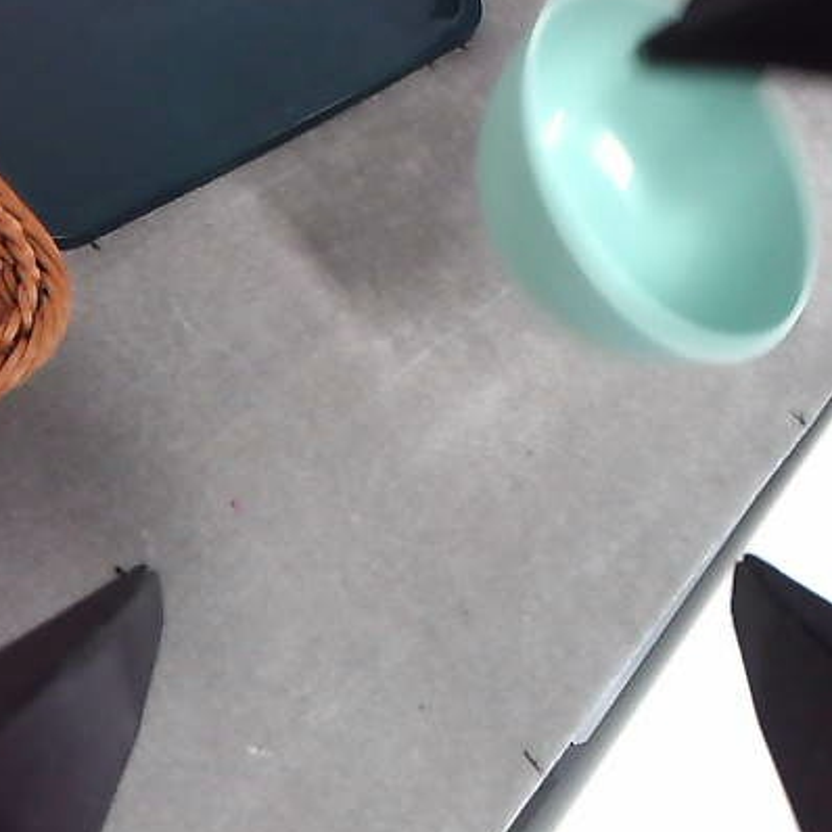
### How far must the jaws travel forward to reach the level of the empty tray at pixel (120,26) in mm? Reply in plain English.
About 314 mm along the axis.

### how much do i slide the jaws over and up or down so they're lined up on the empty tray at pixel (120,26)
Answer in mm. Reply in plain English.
Move the gripper 138 mm left and 62 mm up.

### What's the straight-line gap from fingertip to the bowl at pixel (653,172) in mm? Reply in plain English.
About 276 mm.

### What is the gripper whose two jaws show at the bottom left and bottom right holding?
It isn't holding anything.

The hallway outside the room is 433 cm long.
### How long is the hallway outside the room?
433 cm

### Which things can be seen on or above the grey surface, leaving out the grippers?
A mint green bowl, a dark blue tray and a woven orange-brown item

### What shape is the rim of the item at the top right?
Round

